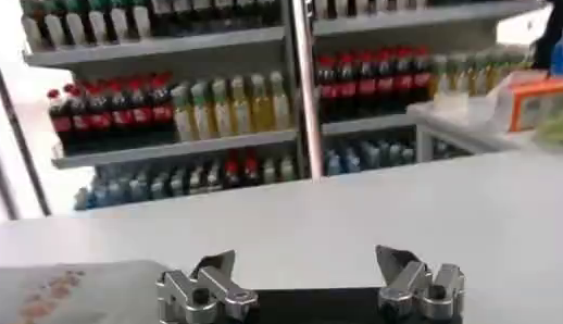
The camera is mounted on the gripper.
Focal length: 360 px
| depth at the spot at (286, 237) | 16.8 inches |
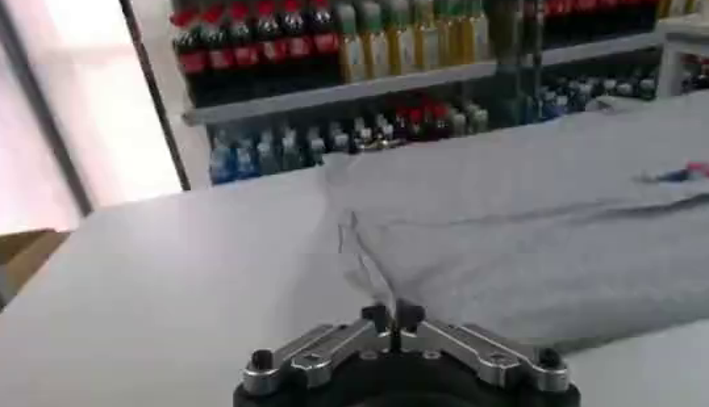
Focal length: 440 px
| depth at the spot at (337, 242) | 13.4 inches |
